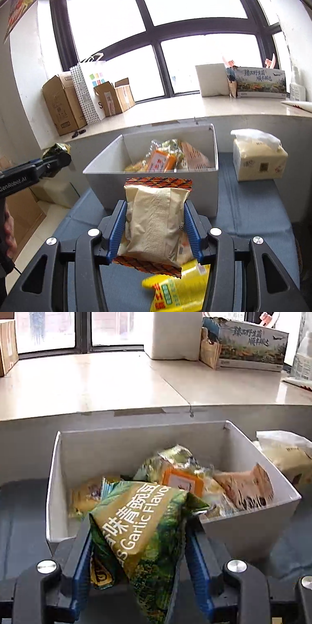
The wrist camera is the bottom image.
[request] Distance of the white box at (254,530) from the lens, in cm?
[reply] ~27.6 centimetres.
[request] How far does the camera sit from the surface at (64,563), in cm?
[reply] ~8.1 centimetres.
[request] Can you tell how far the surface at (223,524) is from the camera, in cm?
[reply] ~24.6 centimetres.
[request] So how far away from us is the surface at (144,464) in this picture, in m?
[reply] ~0.388 metres.
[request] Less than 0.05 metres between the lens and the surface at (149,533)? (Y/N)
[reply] N.
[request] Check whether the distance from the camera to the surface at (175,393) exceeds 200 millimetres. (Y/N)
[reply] Y.
